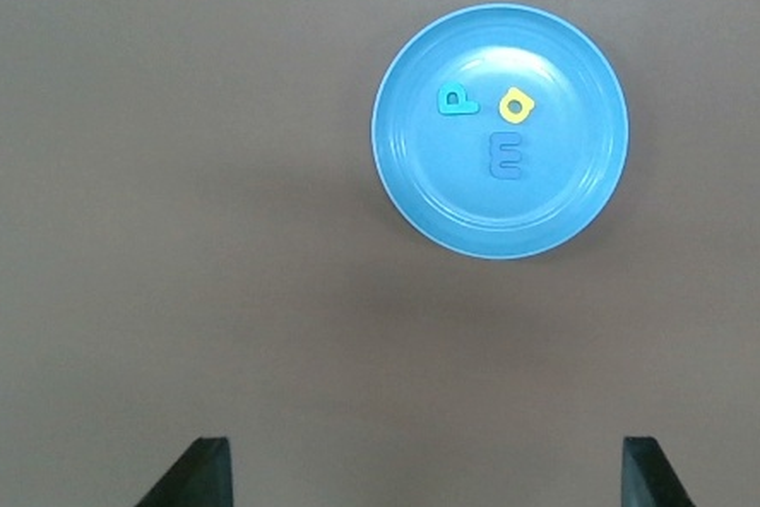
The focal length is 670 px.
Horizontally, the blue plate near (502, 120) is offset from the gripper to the right.
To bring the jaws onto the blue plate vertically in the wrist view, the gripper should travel 9.4 cm up.
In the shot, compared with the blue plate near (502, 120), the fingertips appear lower.
